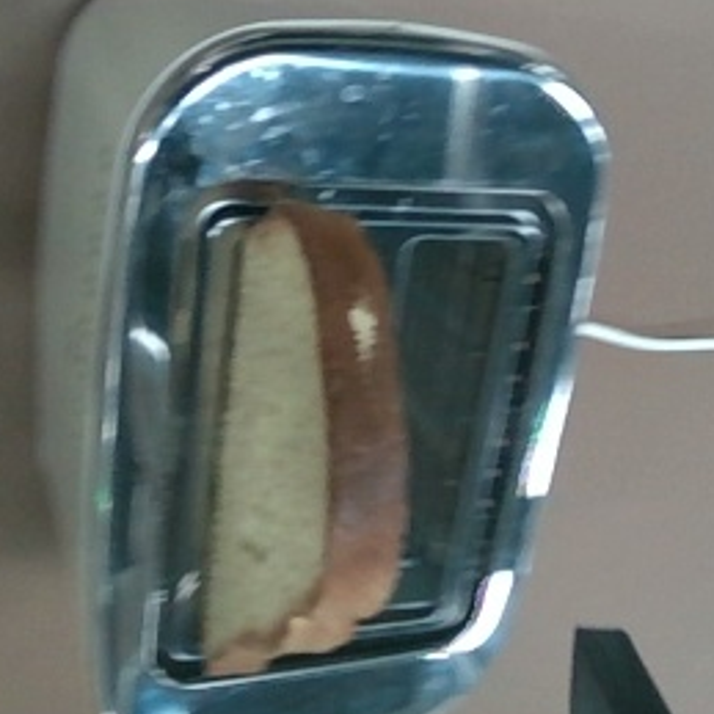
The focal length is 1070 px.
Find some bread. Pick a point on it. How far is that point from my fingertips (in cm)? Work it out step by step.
Where the fingertips would meet: pixel (270, 652), depth ~ 16.4 cm
Bread: pixel (312, 431), depth ~ 24.6 cm
Forward = object depth - fingertip depth = 24.6 - 16.4 = 8.2 cm
Right of the fingertips ~ 0.4 cm
Down from the fingertips ~ -2.1 cm
Total distance = sqrt(forward**2 + right**2 + down**2) = sqrt(8.2**2 + 0.4**2 + (-2.1)**2) = 8.5 cm
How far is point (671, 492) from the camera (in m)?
0.654
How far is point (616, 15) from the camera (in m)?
0.528
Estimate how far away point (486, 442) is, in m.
0.361
